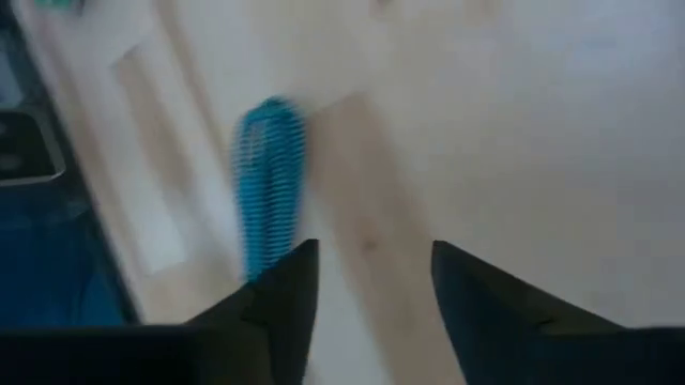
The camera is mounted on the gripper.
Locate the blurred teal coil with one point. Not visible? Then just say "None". x=268, y=183
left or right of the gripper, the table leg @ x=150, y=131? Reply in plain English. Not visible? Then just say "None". None
